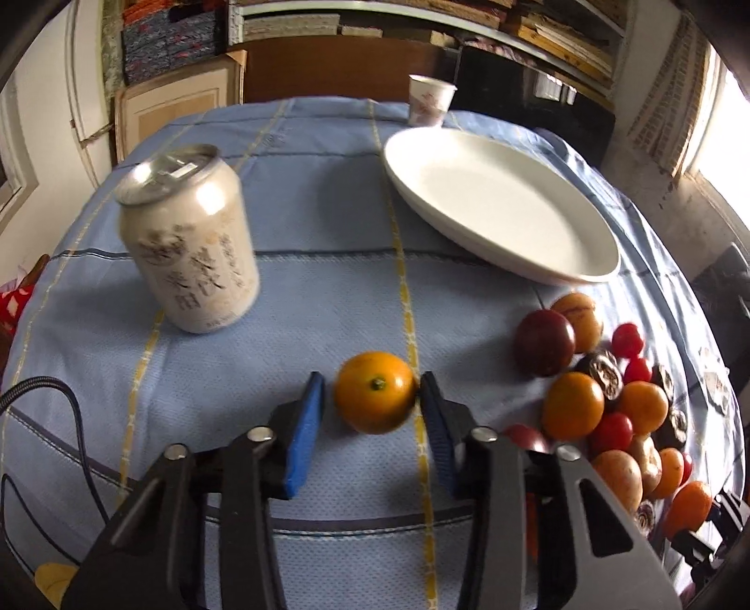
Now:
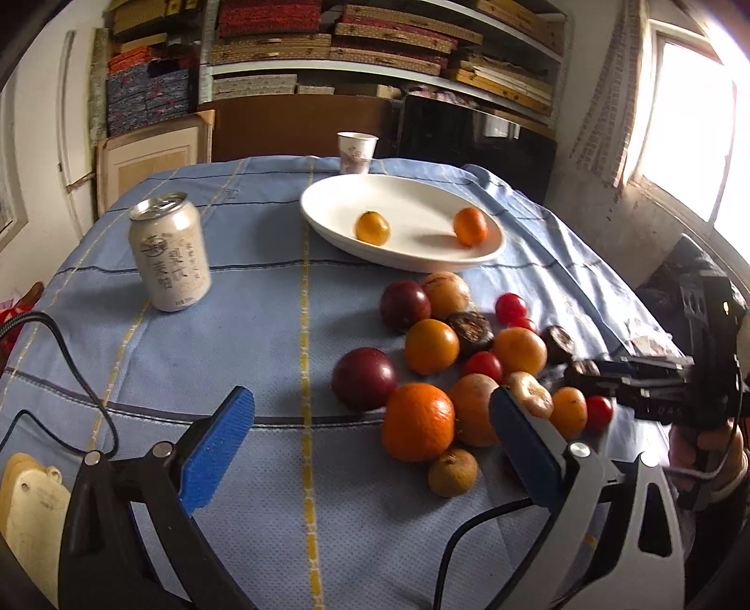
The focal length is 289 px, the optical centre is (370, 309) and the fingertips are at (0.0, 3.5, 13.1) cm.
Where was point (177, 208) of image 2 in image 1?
[203, 177]
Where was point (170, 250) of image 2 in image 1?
[192, 253]
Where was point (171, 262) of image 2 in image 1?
[195, 270]
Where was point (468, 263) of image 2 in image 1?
[596, 281]
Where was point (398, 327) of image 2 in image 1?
[533, 372]
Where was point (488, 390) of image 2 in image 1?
[637, 482]
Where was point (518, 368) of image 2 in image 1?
[643, 432]
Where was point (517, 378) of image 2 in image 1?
[642, 446]
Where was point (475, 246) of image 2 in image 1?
[598, 259]
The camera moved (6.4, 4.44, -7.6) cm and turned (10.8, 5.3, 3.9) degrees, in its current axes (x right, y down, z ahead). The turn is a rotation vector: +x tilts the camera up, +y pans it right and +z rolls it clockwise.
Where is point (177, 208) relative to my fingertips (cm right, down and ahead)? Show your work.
Same point in image 1: (203, 177)
Lens distortion: too large to triangulate
Estimated depth ≈ 17.0 cm
Right of the camera ≈ -14.4 cm
Down from the camera ≈ -7.5 cm
Offset = (right, down, depth) - fingertips = (-14.4, -7.5, 17.0) - (0.0, 3.5, 13.1) = (-14.4, -11.0, 3.9) cm
Would closing now pinch that exact spot? no
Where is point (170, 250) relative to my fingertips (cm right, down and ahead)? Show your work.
Same point in image 1: (192, 253)
Lens distortion: too large to triangulate
Estimated depth ≈ 17.3 cm
Right of the camera ≈ -14.8 cm
Down from the camera ≈ -4.4 cm
Offset = (right, down, depth) - fingertips = (-14.8, -4.4, 17.3) - (0.0, 3.5, 13.1) = (-14.8, -7.9, 4.2) cm
Would closing now pinch that exact spot? no
